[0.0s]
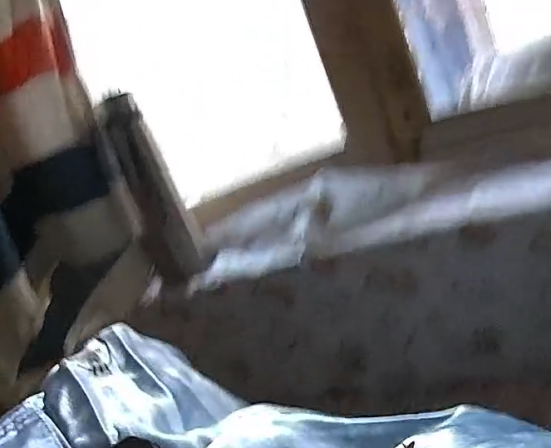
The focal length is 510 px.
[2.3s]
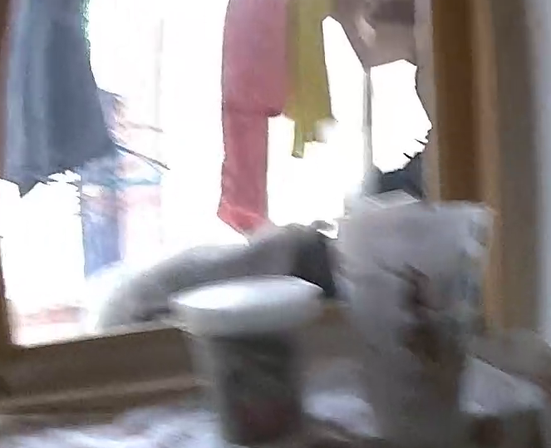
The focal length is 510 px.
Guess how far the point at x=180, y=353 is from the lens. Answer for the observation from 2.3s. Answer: 19.0 in
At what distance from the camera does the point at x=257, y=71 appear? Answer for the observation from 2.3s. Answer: 35.6 in
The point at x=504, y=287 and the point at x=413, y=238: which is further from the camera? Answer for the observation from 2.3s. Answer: the point at x=504, y=287
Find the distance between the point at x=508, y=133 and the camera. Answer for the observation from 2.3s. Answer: 17.5 in
